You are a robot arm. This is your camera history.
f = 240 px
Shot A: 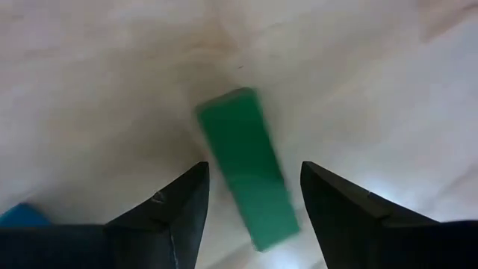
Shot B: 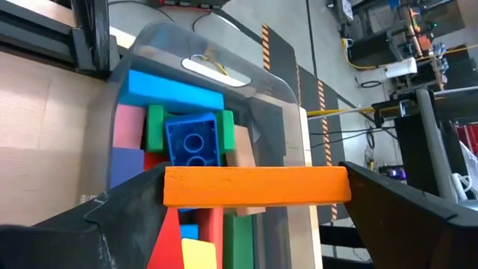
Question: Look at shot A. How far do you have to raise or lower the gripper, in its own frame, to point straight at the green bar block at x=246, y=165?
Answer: up 0.5cm

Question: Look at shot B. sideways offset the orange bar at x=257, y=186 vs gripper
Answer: left 0.3cm

